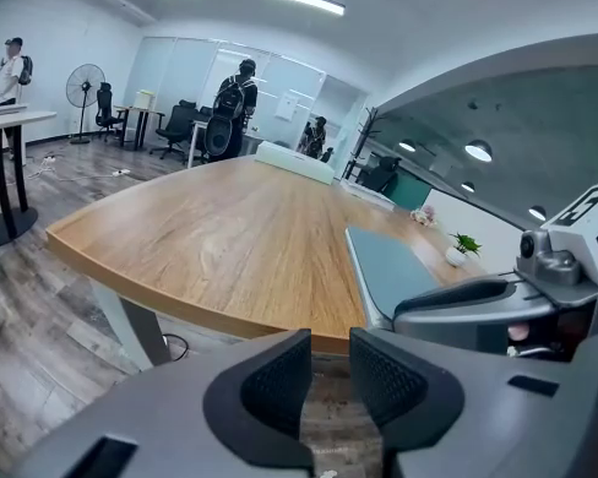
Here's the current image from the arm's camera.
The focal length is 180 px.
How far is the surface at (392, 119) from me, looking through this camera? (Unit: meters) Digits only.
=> 4.15
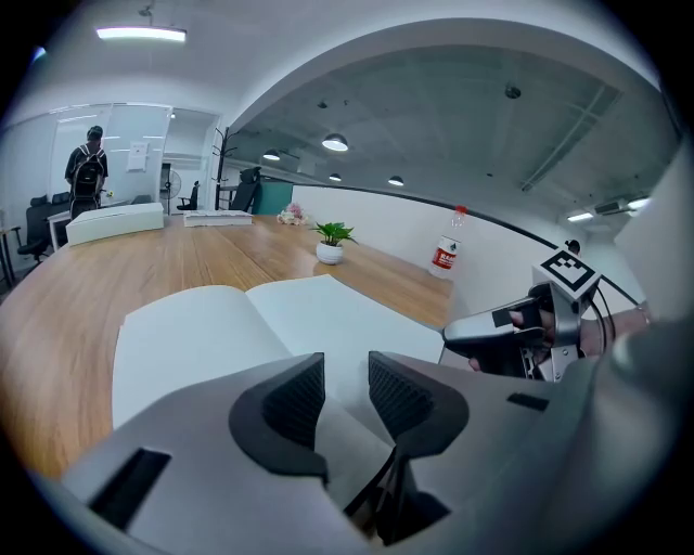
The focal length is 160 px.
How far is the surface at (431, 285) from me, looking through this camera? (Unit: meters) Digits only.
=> 0.38
